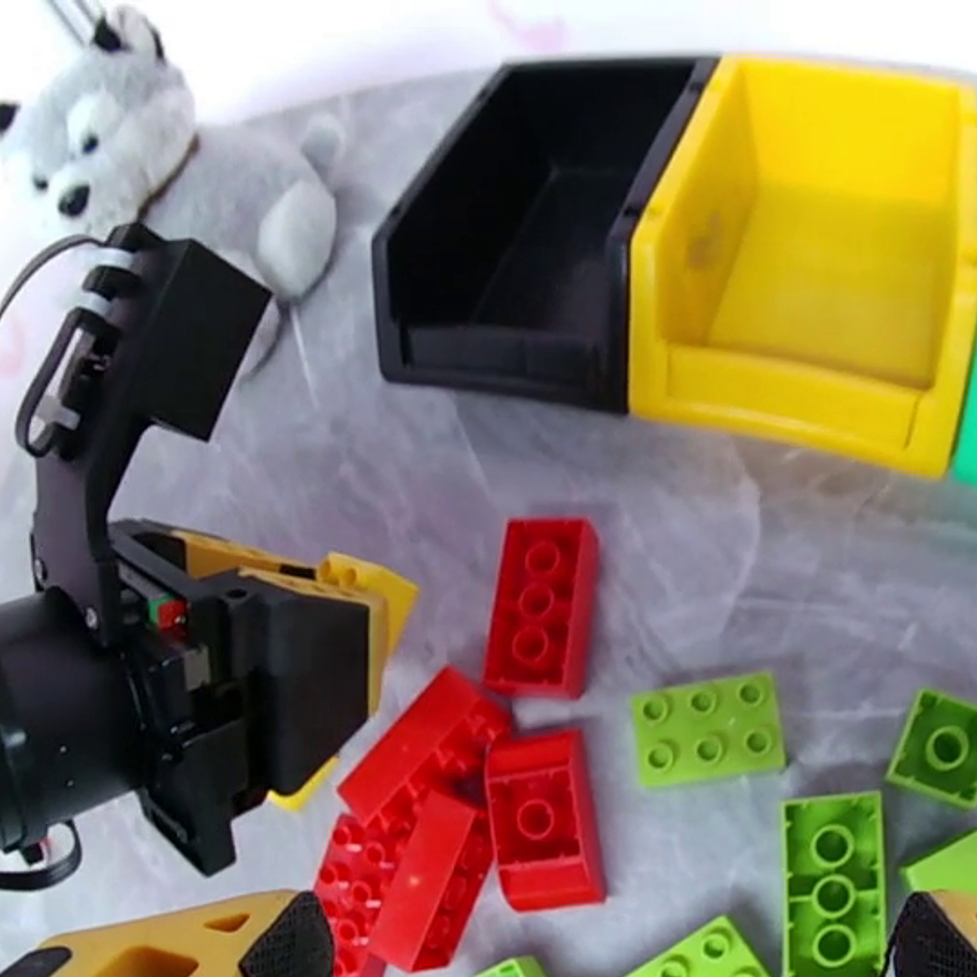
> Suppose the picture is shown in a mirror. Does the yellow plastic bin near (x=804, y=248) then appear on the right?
No
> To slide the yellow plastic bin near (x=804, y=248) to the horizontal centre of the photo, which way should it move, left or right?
Left
